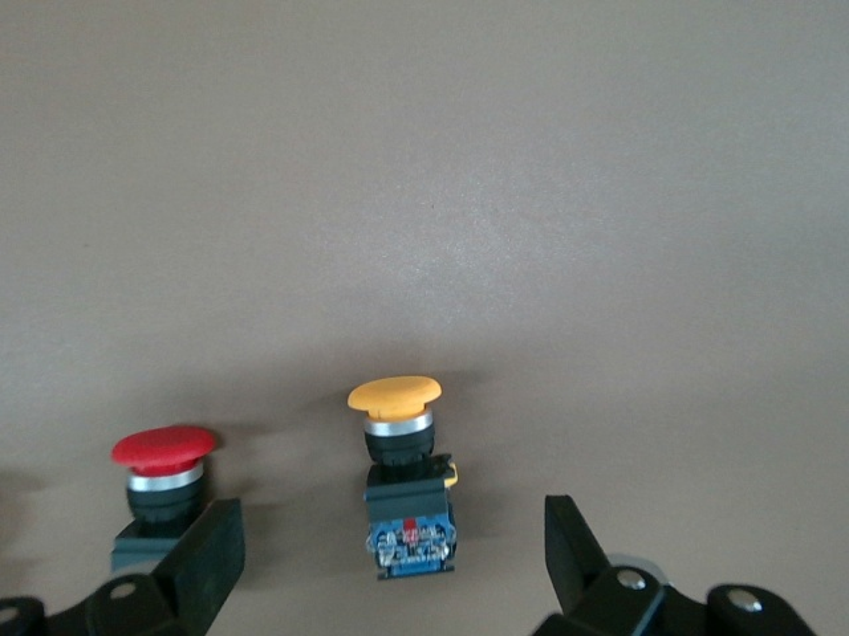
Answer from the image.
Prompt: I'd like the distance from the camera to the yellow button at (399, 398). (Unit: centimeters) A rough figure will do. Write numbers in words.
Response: Twenty-two centimetres.

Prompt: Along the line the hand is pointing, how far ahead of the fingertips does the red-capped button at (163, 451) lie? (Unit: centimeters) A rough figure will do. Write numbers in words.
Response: Five centimetres.

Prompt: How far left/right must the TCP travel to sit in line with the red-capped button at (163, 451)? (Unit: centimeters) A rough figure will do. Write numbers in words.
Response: Left by ten centimetres.

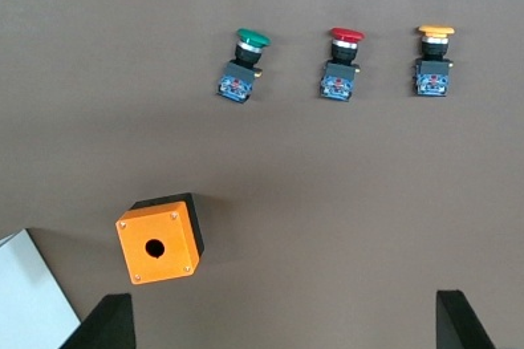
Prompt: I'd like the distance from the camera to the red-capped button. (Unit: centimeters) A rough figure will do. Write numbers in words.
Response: Fifty-seven centimetres.

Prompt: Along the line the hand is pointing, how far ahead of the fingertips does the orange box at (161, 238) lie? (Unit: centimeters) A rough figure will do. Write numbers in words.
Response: Forty centimetres.

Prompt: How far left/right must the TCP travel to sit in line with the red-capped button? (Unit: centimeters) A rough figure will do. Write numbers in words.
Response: Right by five centimetres.

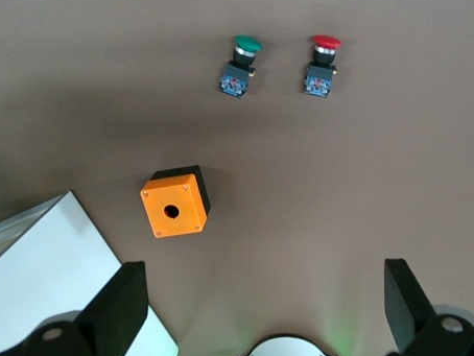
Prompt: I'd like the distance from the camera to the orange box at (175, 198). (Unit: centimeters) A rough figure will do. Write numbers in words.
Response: Fifty-seven centimetres.

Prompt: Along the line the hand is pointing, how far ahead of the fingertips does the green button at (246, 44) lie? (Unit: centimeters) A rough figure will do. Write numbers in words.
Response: Thirty-nine centimetres.

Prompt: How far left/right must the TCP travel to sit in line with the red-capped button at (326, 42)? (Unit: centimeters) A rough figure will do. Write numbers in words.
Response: Right by six centimetres.

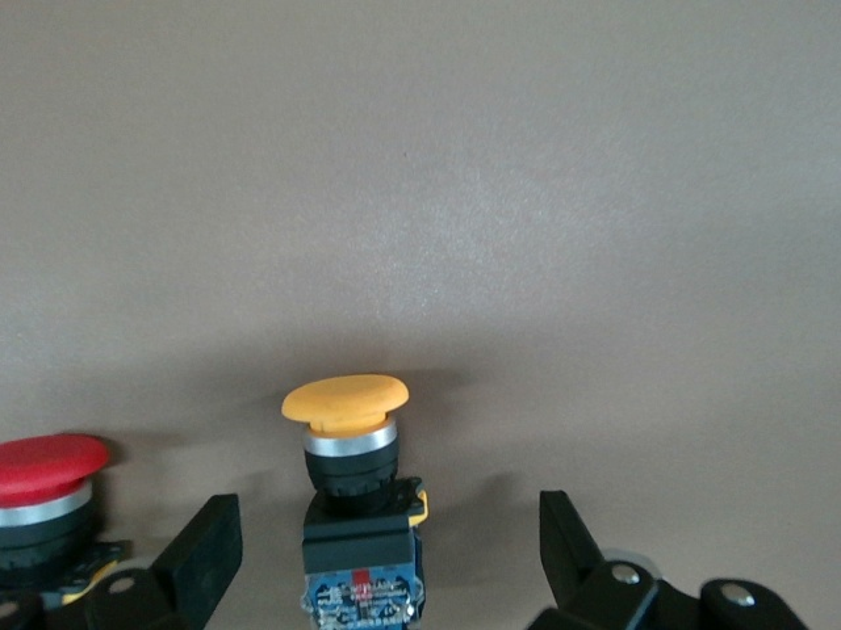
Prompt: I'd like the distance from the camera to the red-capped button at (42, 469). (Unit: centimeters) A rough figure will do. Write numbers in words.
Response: Sixteen centimetres.

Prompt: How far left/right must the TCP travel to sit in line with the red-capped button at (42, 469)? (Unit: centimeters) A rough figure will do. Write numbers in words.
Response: Left by eleven centimetres.

